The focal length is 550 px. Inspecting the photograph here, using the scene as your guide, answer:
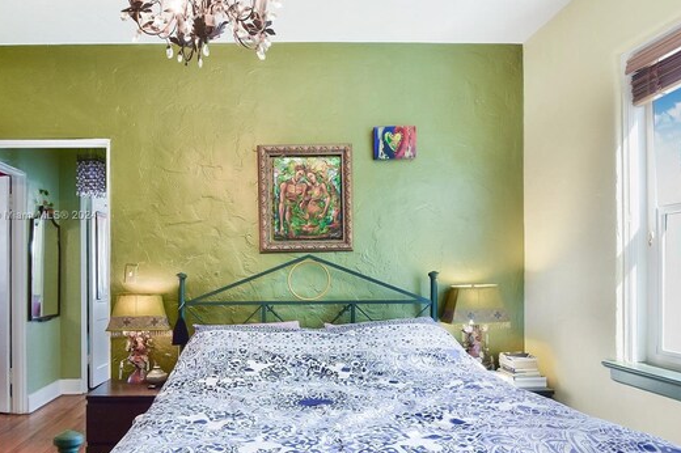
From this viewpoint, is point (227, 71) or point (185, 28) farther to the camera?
point (227, 71)

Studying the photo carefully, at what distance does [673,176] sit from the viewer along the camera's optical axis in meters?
2.52

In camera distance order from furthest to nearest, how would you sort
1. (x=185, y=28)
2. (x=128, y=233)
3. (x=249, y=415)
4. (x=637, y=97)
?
(x=128, y=233) > (x=637, y=97) > (x=249, y=415) > (x=185, y=28)

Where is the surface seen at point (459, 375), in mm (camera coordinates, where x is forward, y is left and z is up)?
(2641, -566, -708)

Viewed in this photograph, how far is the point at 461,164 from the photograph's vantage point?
3.70 metres

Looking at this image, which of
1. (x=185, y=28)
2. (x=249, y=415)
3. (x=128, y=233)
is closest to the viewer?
(x=185, y=28)

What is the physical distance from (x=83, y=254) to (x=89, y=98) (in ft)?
6.91

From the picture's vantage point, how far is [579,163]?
10.0 feet

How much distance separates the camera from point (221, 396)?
2.41m

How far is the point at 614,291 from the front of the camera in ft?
8.97

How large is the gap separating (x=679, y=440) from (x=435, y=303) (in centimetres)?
155

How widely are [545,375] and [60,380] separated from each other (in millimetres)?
4308

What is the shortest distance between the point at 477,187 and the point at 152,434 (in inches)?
102

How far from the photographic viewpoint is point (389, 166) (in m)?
3.67

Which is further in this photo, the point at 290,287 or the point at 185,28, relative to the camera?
the point at 290,287

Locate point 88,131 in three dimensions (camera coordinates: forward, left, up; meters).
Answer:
(3.63, 1.65, 0.62)

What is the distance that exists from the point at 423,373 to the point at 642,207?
52.9 inches

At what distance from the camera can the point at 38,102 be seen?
3635 mm

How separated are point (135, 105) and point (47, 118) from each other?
580mm

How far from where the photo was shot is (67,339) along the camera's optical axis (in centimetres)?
526

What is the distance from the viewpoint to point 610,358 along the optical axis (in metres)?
2.78

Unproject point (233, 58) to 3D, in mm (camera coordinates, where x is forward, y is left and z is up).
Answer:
(3638, 704, 1112)

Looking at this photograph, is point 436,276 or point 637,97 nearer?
point 637,97
